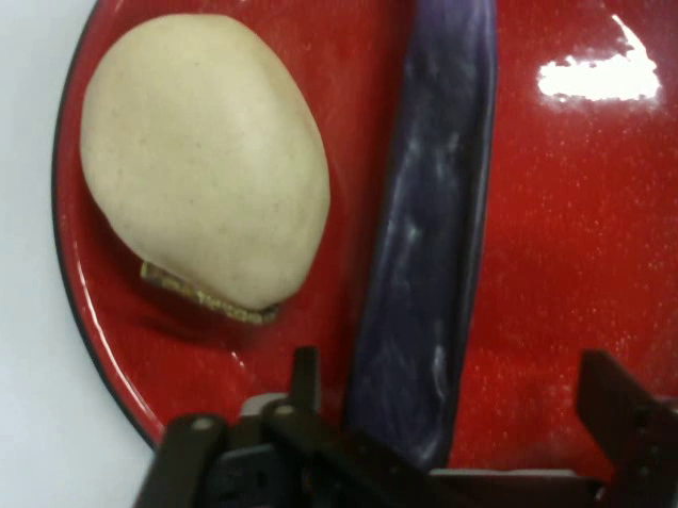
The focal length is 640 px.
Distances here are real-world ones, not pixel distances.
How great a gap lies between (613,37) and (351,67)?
0.090 meters

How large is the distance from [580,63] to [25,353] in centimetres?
22.7

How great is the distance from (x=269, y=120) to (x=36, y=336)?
5.14 inches

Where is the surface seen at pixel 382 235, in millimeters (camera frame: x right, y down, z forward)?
(13, -6, 201)

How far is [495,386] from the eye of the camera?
0.224m

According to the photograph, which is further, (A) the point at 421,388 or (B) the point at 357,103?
(B) the point at 357,103

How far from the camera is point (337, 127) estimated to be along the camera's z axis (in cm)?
23.3

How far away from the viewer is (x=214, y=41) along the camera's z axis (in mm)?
190

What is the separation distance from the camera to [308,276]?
0.233 metres

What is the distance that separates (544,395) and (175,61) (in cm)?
16.1

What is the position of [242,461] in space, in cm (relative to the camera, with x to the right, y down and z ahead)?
(-1.8, 4.0, 12.4)

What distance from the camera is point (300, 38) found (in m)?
0.236

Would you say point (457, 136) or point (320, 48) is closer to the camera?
point (457, 136)

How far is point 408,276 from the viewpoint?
198mm

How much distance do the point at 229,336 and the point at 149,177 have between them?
0.237ft

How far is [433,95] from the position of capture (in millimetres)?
199

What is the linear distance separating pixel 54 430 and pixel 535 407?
0.574 feet

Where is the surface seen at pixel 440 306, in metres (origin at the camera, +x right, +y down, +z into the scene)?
(0.031, 0.016, 0.196)

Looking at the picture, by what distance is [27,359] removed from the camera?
245 mm

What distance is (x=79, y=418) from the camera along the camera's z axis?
0.242 metres
